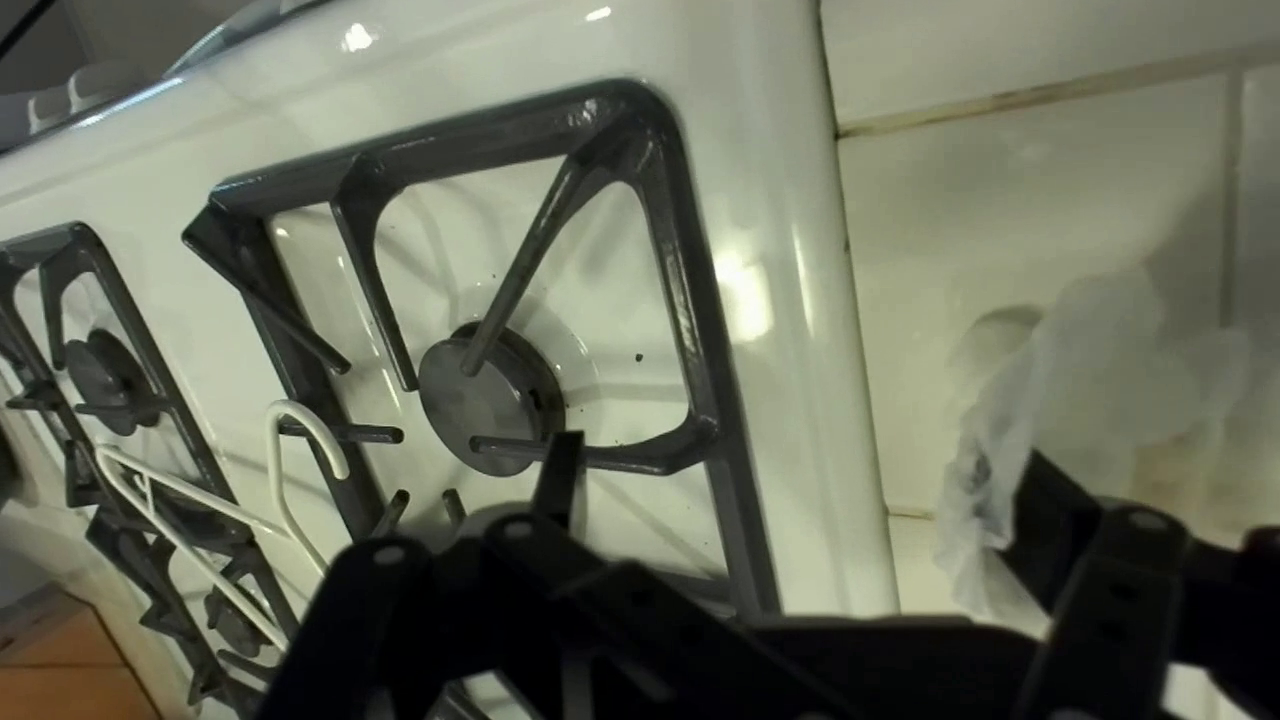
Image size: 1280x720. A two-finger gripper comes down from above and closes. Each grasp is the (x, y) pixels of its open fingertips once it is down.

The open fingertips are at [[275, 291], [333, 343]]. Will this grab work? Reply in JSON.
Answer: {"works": false, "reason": "too_narrow"}

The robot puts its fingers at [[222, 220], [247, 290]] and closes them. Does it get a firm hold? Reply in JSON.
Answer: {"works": false, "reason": "slips"}

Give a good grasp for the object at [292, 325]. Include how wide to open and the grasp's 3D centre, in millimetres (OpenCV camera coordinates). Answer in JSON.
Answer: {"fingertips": [[252, 230], [302, 360]], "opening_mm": 66, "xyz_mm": [-174, -32, 349]}

